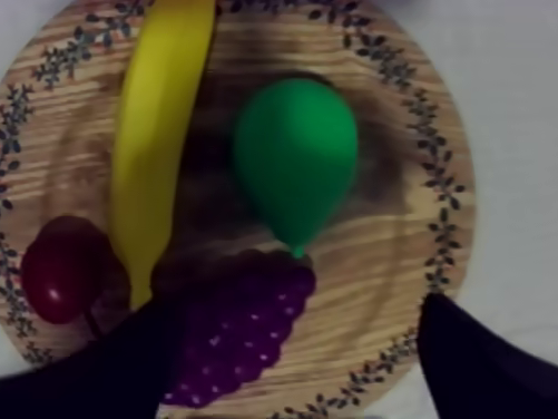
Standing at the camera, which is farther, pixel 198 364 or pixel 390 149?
pixel 390 149

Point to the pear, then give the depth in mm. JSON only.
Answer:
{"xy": [295, 150], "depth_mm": 191}

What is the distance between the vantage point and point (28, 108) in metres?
0.208

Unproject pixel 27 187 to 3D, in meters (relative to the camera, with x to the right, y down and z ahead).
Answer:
(-0.146, -0.013, 0.220)

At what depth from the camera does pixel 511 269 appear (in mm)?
290

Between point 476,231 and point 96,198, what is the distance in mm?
244

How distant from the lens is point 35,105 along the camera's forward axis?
209mm

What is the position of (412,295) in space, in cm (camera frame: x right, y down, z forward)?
(8.7, 5.7, 27.0)

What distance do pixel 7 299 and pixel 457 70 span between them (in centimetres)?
31.8

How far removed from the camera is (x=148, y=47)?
18.0 centimetres

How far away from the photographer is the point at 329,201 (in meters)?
0.204

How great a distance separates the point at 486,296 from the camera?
0.957 ft

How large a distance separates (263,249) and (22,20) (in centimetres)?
19.6

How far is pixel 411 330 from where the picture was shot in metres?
0.275

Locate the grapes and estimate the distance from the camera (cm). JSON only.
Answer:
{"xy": [233, 323], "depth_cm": 21.7}

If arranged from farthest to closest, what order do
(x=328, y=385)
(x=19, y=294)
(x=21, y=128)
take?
(x=328, y=385), (x=19, y=294), (x=21, y=128)

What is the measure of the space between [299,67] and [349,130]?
57 mm

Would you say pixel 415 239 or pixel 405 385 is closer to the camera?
pixel 415 239

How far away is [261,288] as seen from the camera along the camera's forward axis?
22.7 cm
